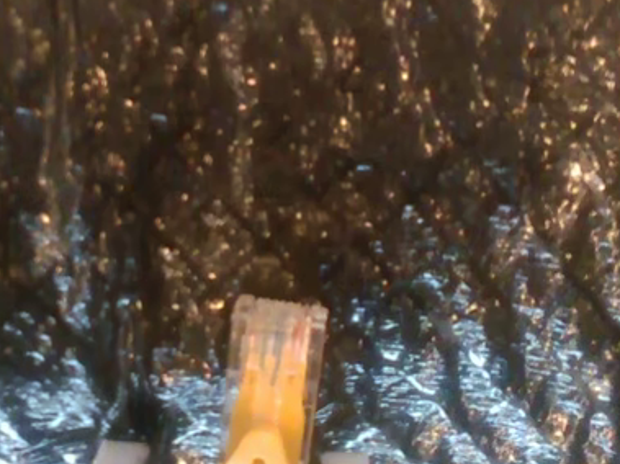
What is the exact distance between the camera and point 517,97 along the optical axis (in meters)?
0.136

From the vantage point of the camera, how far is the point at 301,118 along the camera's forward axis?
0.132m

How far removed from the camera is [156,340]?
137 mm

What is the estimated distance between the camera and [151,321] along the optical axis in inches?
5.37

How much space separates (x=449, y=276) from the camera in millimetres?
143

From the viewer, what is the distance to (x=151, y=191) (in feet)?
0.429

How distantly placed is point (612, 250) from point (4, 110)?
86mm

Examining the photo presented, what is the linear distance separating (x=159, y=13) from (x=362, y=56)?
0.027 meters

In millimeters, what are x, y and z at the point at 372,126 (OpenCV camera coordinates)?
(8, -14, 134)

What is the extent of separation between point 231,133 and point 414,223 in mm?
29

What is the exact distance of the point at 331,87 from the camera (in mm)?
131

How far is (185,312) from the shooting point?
13.7 centimetres

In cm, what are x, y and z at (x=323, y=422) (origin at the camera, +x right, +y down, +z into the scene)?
(0.2, 2.9, 15.0)
